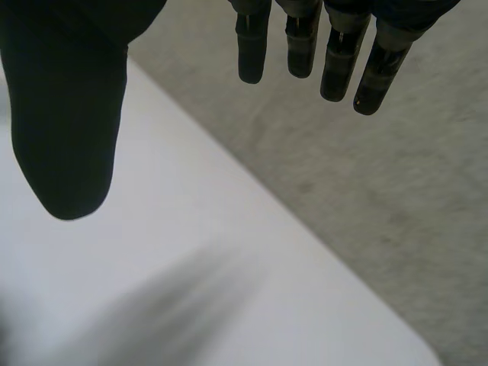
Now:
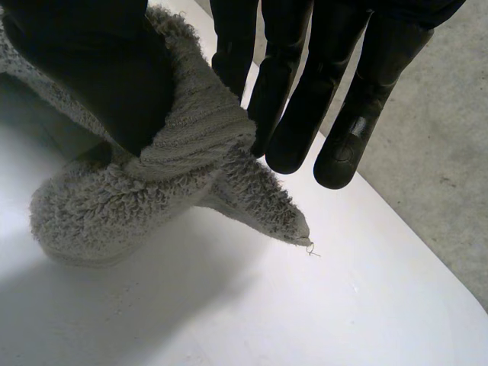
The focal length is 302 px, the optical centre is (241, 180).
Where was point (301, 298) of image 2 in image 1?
out of view
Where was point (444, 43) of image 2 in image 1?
[370, 127]
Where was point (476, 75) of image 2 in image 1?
[398, 152]
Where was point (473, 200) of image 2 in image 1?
[413, 256]
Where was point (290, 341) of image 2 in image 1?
out of view
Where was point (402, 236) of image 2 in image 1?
[355, 294]
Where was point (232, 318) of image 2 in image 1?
out of view
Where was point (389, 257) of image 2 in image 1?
[338, 320]
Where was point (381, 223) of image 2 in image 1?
[334, 285]
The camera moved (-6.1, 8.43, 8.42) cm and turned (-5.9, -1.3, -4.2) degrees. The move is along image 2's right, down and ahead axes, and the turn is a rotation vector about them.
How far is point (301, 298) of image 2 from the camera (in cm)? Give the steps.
In image 1: out of view, so can't triangulate
Depth by eye ≈ 30.4 cm
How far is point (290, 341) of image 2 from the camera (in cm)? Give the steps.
In image 1: out of view, so can't triangulate
Depth by eye ≈ 26.4 cm
